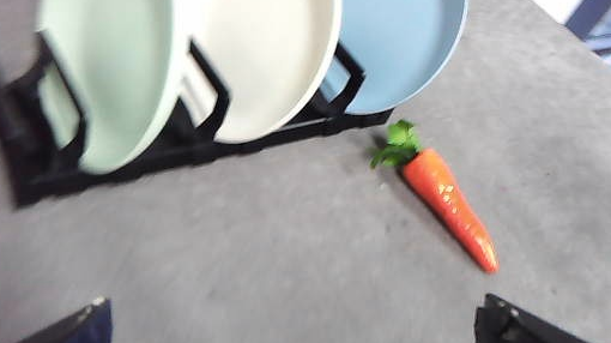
tool tip to the green plate near column 108, row 37 along axis (millimeters): 354
the green plate near column 108, row 37 side relative to gripper (left/right): left
